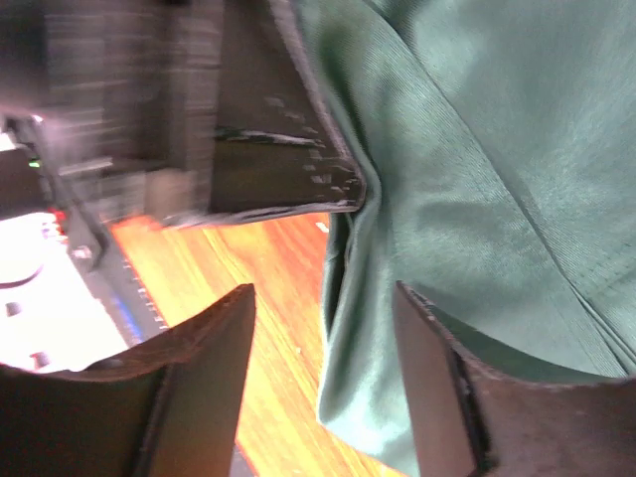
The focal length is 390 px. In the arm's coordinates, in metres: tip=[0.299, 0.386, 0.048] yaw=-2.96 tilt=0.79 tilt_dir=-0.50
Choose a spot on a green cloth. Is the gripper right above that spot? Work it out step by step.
Green cloth: pixel (484, 113)
Going straight down, the gripper lands at: (375, 257)
Gap right in the picture: about 0.039 m
Gap up in the picture: about 0.065 m
Picture right, in the arm's axes = (cos(yaw), sin(yaw)) = (cos(-2.96), sin(-2.96)) = (-0.984, -0.181)
Picture up, in the arm's axes = (-sin(yaw), cos(yaw)) = (0.181, -0.984)
Move = gap right * picture right + gap up * picture up = 0.039 * (-0.984, -0.181) + 0.065 * (0.181, -0.984) = (-0.027, -0.071) m
New position = tip + move = (0.299, 0.386) + (-0.027, -0.071) = (0.272, 0.315) m
Distance to move = sqrt((-0.027)^2 + (-0.071)^2) = 0.076 m
Lined up (within 0.02 m)? 0.076 >= 0.02, so no
